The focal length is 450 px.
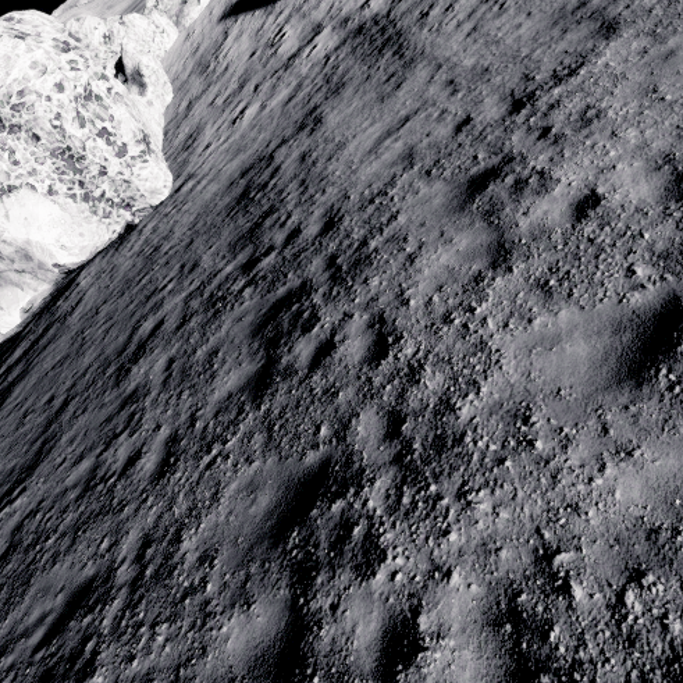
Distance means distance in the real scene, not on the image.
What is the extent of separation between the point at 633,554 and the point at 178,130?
25.7 meters

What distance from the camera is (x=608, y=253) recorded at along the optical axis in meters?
5.66

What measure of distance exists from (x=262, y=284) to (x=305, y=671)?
278 inches

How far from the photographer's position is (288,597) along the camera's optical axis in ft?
15.2

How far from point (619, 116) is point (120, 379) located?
10.7 metres

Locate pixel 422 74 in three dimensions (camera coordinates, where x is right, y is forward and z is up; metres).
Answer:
(2.04, 12.21, 6.96)

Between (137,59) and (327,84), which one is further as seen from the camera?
(137,59)

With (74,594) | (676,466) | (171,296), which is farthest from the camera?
(171,296)

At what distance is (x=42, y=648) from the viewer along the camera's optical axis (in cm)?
584

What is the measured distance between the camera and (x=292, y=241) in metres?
10.00

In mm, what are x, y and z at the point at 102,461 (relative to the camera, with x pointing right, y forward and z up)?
(-4711, 8248, -2355)

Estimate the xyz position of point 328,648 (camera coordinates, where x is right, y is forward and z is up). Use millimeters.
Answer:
(-133, 4129, -2941)

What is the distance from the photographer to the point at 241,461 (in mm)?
6351

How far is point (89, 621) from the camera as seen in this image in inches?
227

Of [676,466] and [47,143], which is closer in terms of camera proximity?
[676,466]

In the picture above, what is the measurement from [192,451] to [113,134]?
13.6m

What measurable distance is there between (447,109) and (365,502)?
8.92m

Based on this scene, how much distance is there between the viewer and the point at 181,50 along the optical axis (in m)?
30.0

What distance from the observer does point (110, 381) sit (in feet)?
33.9

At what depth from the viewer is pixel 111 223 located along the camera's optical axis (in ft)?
55.2

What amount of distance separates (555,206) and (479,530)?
15.4 feet

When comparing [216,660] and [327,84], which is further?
[327,84]

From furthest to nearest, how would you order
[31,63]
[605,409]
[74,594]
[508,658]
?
1. [31,63]
2. [74,594]
3. [605,409]
4. [508,658]
